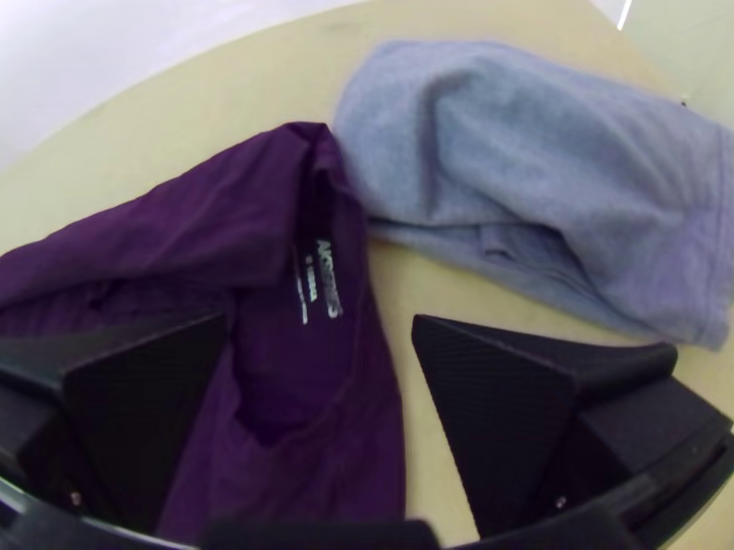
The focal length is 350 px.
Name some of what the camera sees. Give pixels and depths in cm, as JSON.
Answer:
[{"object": "shirt", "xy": [293, 388], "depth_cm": 18.8}]

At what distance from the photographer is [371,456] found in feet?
0.560

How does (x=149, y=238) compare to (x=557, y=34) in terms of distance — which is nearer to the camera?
(x=149, y=238)

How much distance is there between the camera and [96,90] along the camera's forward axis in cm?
36.6

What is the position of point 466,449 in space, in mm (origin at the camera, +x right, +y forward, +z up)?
(28, 84, -48)

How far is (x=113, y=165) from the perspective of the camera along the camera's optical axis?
10.11 inches

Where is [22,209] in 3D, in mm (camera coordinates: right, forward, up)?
(-415, 265, 65)

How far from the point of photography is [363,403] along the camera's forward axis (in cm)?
17.7

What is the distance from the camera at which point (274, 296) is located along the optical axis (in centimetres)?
20.2

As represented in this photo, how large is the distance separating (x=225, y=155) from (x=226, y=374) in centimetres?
13.1

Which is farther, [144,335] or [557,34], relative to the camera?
[557,34]

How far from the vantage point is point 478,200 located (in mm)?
184

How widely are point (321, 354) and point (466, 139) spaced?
0.469 feet

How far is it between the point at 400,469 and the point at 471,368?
0.119m

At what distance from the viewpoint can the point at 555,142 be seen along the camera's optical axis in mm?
165

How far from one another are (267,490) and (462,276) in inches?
6.48

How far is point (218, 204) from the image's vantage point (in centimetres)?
17.9

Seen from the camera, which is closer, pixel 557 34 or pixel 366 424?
pixel 366 424
